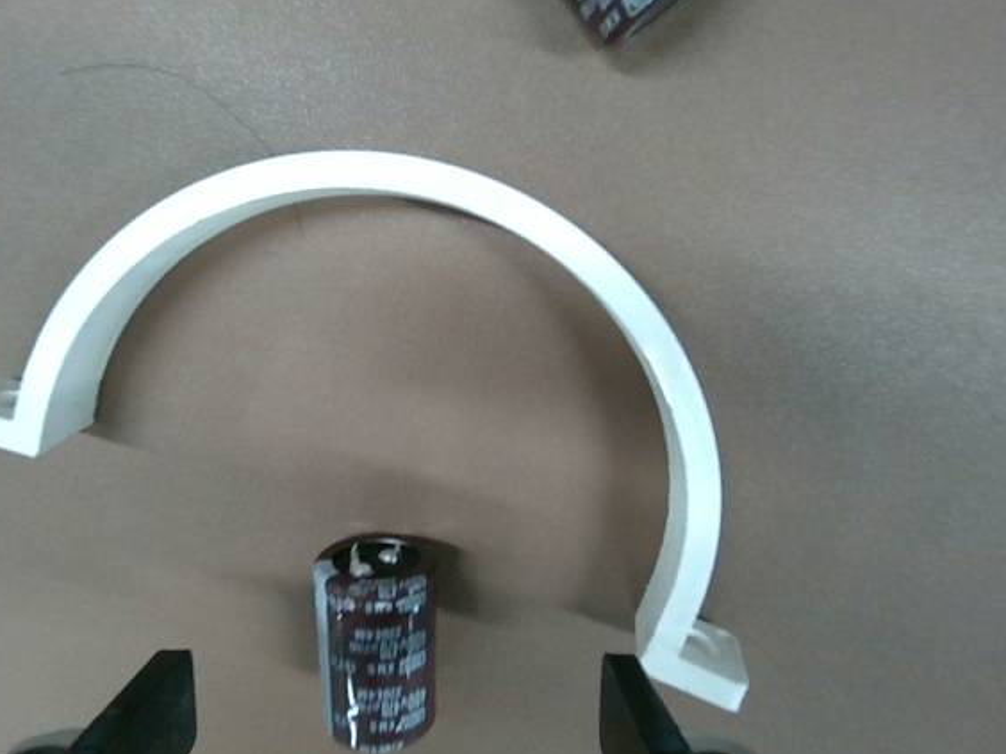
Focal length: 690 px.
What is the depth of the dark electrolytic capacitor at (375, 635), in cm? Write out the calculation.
Physical span ~ 5.3 cm
Endpoints: (372, 533), (380, 752)
Apparent span = sqrt((380 - 372)**2 + (752 - 533)**2) = 219 px
Distance from the camera = focal length * physical span / apparent span = 690 * 5.3 / 219 = 16.7 cm
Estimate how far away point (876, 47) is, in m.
0.141
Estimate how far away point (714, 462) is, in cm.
14.4
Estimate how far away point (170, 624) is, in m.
0.197
